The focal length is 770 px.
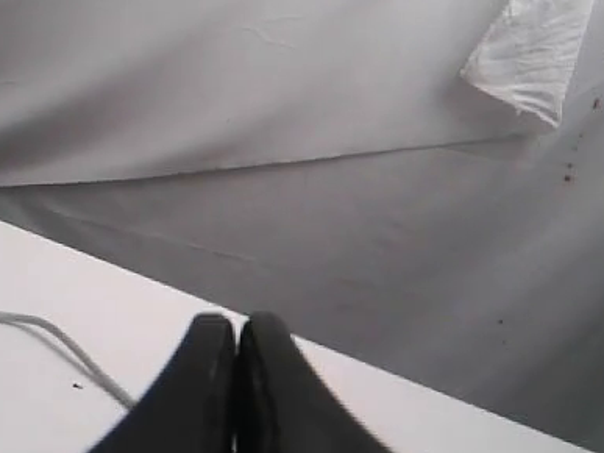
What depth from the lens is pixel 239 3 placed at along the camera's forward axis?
113.0 cm

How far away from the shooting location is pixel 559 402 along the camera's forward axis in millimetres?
1182

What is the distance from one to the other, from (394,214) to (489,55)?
268mm

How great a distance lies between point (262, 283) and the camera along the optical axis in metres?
1.251

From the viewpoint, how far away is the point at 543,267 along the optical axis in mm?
1146

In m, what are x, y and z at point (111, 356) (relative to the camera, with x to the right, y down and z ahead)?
(-0.153, 0.105, 0.612)

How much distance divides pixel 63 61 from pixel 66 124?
0.339 feet

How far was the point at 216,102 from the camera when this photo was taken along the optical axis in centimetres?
118.4

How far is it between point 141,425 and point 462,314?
3.756ft

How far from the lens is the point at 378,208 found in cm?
118.1

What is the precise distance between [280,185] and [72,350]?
0.637 metres

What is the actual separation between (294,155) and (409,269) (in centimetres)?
24.6

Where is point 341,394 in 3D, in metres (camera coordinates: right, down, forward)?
(0.032, 0.141, 0.663)

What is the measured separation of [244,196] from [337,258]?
0.177 meters

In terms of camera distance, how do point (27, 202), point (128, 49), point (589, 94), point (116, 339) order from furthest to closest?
point (27, 202)
point (128, 49)
point (589, 94)
point (116, 339)

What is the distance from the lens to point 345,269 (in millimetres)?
1216

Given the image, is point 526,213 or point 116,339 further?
point 526,213

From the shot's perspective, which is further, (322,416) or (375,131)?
(375,131)

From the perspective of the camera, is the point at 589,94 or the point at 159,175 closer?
the point at 589,94

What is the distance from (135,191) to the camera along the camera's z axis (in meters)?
1.262

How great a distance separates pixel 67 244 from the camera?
131.7 cm

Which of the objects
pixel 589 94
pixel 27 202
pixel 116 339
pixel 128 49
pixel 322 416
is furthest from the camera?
pixel 27 202

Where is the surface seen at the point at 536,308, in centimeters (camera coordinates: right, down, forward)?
(33.5, 11.7, 116.2)
